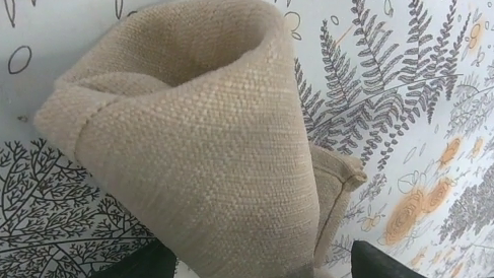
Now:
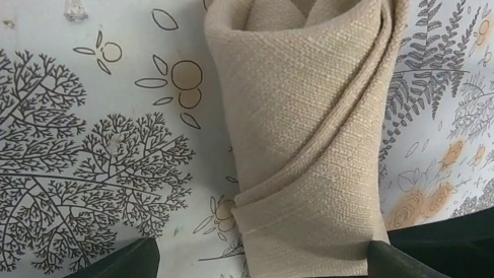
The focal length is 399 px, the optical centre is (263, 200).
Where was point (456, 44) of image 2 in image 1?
[448, 51]
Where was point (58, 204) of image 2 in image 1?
[80, 263]
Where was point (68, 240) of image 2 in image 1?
out of view
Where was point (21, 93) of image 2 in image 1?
[39, 175]
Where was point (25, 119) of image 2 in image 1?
[44, 196]
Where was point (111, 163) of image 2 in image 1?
[125, 220]
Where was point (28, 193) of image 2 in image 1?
[53, 258]
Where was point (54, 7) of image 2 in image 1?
hidden
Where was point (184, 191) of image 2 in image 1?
hidden
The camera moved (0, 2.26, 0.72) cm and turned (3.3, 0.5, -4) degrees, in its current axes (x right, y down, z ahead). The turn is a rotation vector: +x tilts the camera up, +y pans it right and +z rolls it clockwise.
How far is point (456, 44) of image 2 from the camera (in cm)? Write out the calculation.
Same point in image 1: (448, 51)
Lens distortion: small
Without the rotation = (448, 51) rotated by (-3.3, -0.5, 4) degrees = (449, 90)
Shift in y = 90 − 44 = 46 px
Pixels from centre = 90 − 200 = -110 px
Depth = (focal length × move down − pixels from centre × move ahead) ÷ shift = (399 × 2.26 − (-110) × 0.72) ÷ 46 = (901.74 − (-79.2)) ÷ 46 = 980.94 ÷ 46 = 21.3 cm
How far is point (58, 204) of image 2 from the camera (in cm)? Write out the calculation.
Same point in image 1: (80, 263)
Lens distortion: small
Without the rotation = (80, 263) rotated by (-3.3, -0.5, 4) degrees = (69, 274)
Shift in y = 274 − 204 = 70 px
Pixels from centre = 274 − 200 = 74 px
Depth = (focal length × move down − pixels from centre × move ahead) ÷ shift = (399 × 2.26 − 74 × 0.72) ÷ 70 = (901.74 − 53.28) ÷ 70 = 848.46 ÷ 70 = 12.1 cm
